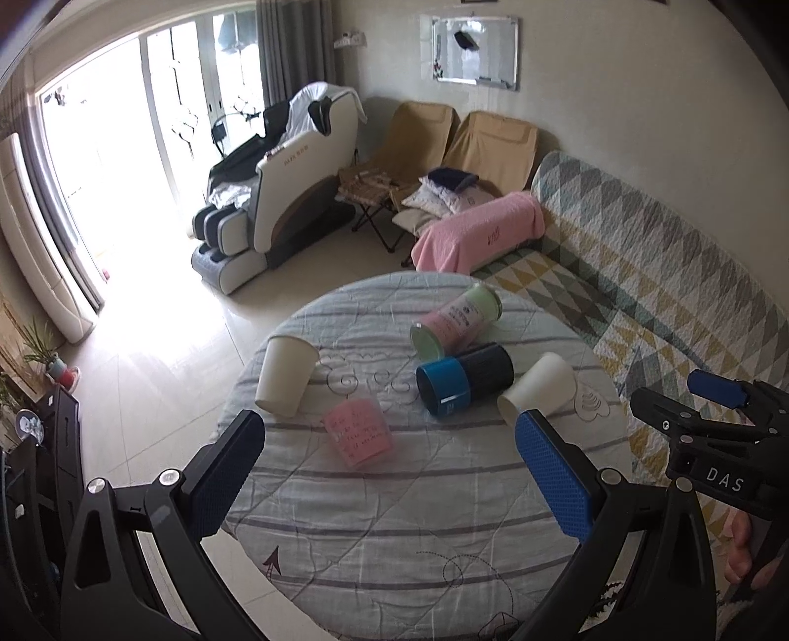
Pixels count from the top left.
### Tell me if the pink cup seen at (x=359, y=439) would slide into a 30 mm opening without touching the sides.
No.

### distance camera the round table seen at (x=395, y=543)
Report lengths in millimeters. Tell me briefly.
Roughly 252 mm from the viewpoint.

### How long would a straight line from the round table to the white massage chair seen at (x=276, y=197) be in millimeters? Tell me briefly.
approx 1662 mm

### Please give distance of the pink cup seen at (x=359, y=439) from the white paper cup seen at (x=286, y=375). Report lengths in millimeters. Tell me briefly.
Straight line: 120 mm.

